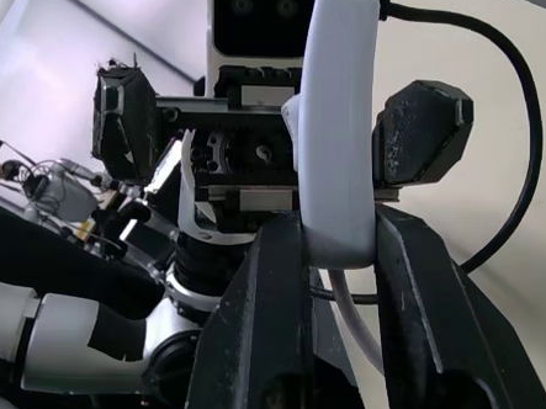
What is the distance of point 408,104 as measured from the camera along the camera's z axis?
0.418ft

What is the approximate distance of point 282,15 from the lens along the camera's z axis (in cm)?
19.8

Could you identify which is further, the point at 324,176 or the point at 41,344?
the point at 41,344

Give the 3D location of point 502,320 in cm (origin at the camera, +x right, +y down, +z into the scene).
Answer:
(3.1, 1.6, 6.6)

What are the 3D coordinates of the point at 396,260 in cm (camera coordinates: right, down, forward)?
(1.9, 0.9, 7.7)

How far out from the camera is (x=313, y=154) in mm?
90

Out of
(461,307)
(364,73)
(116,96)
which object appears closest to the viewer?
(461,307)

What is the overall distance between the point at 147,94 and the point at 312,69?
7.8 cm

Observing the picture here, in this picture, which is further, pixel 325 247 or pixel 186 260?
pixel 186 260

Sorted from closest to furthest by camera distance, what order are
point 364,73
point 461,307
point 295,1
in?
point 461,307 → point 364,73 → point 295,1

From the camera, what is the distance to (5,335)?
33.8 cm

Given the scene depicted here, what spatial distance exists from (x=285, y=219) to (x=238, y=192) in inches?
3.75

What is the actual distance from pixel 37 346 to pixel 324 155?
31.9 cm

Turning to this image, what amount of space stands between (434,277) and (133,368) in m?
0.326

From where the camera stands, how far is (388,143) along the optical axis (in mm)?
142

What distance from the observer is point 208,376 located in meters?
0.063

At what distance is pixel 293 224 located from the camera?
8.6 centimetres

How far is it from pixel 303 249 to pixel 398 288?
0.020 meters

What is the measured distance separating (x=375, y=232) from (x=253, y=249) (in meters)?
0.023

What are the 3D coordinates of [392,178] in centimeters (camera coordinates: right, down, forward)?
(3.5, -0.8, 14.1)

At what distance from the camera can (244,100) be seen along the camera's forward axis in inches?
7.55

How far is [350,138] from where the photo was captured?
90mm
